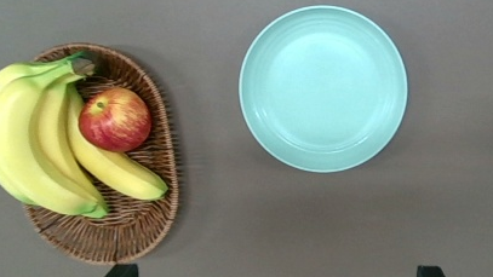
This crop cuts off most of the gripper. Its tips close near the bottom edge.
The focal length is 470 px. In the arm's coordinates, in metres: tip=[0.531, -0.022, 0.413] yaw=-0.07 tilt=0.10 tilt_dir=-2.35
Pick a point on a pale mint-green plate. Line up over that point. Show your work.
Pale mint-green plate: pixel (322, 87)
Spot straight below the gripper: (322, 94)
Error right in the picture ~ -0.001 m
Error up in the picture ~ 0.008 m
Picture right, in the arm's axes = (cos(yaw), sin(yaw)) = (cos(-0.07), sin(-0.07)) = (0.998, -0.070)
Picture up, in the arm's axes = (-sin(yaw), cos(yaw)) = (0.070, 0.998)
Move = error right * picture right + error up * picture up = -0.001 * (0.998, -0.070) + 0.008 * (0.070, 0.998) = (0.000, 0.008) m
Target = tip + move = (0.531, -0.022) + (0.000, 0.008) = (0.531, -0.014) m
Length of the move = sqrt(0.000**2 + 0.008**2) = 0.008 m
Lined up already (within 0.02 m)? 0.008 < 0.02, so yes
